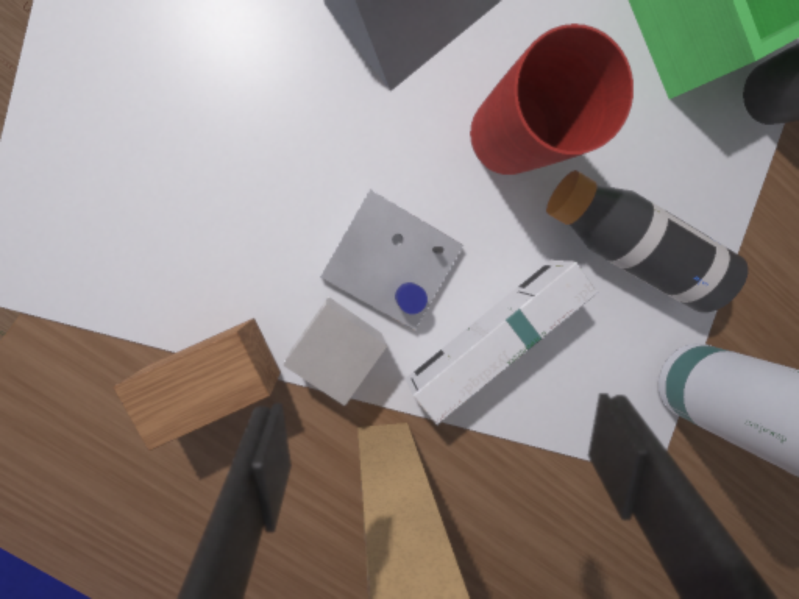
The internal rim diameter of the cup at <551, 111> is 5.4 centimetres.
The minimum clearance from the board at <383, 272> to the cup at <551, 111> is 5.0 centimetres.
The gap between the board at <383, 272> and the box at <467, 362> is 2.3 centimetres.
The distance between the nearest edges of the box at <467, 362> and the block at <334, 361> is 3.0 centimetres.
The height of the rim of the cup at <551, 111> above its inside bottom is 8.5 centimetres.
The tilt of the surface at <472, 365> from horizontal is 0 degrees.
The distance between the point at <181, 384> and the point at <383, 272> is 12.9 centimetres.
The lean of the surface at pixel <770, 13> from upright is 0 degrees.
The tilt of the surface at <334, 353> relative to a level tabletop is 0 degrees.
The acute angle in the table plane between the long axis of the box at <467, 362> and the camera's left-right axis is 39 degrees.
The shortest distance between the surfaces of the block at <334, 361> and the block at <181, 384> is 1.2 centimetres.
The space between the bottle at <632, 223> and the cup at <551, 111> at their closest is 1.5 centimetres.
